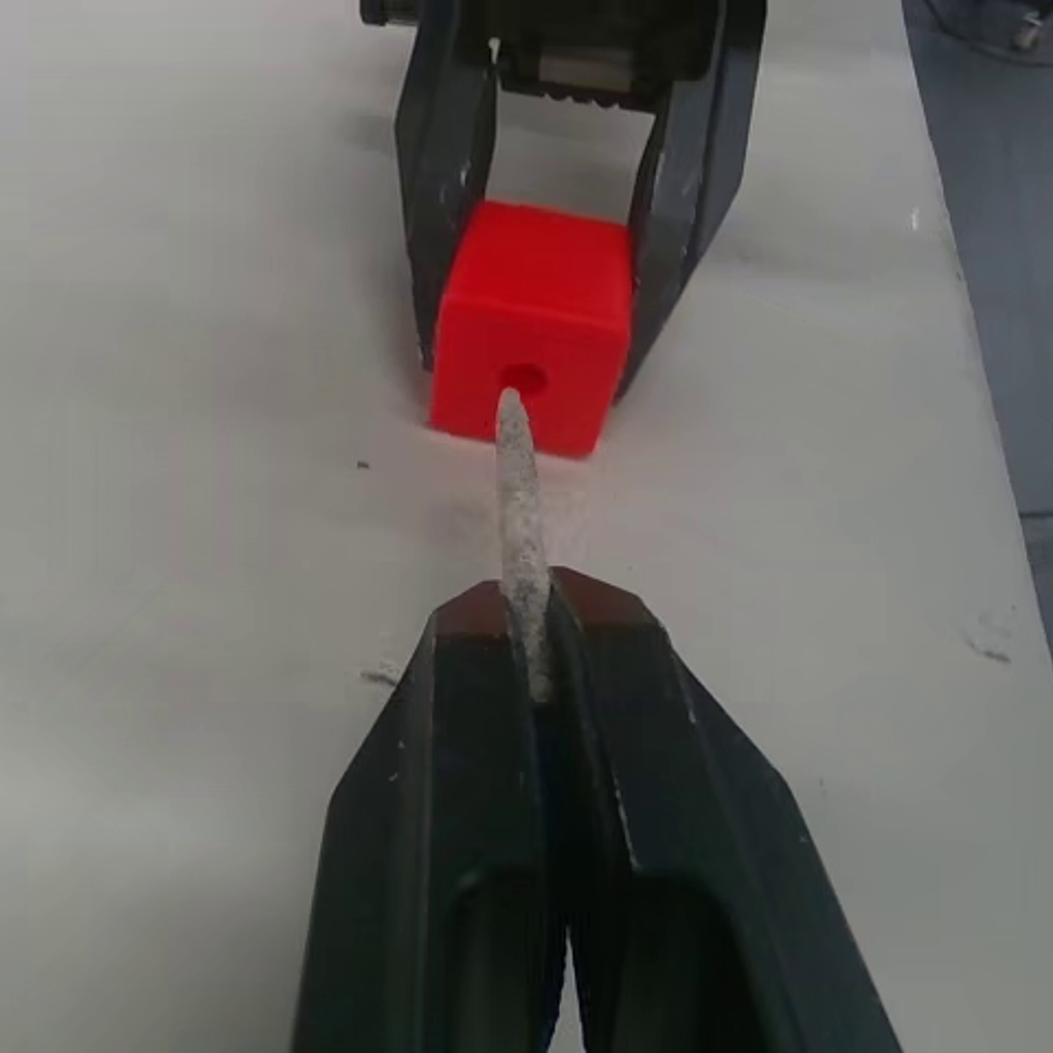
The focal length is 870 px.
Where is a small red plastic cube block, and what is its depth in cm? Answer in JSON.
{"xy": [534, 308], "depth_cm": 13.6}
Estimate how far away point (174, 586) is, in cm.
13.7
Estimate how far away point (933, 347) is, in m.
0.187
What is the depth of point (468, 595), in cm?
8.5
